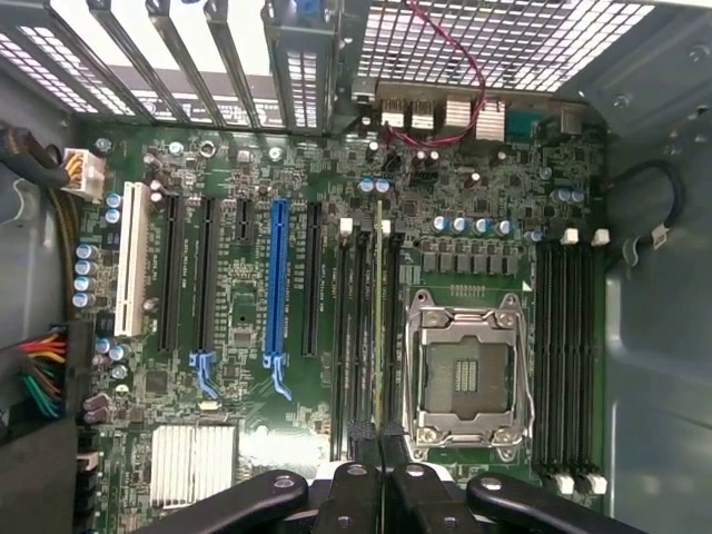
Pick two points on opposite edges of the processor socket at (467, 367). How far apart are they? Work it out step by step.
True span ≈ 8.4 cm
Edge pixels: (467, 446), (468, 307)
Span in the image = √((468 - 467)² + (446 - 307)²) = 139 px
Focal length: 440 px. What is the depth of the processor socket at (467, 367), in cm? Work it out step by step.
Distance from the camera = focal length × true span / span in the image = 440 × 8.4 / 139 = 26.6 cm
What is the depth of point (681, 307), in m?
0.225
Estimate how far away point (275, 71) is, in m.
0.192
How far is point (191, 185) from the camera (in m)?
0.261
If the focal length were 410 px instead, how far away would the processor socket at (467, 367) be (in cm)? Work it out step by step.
Distance from the camera = focal length × true span / span in the image = 410 × 8.4 / 139 = 24.8 cm
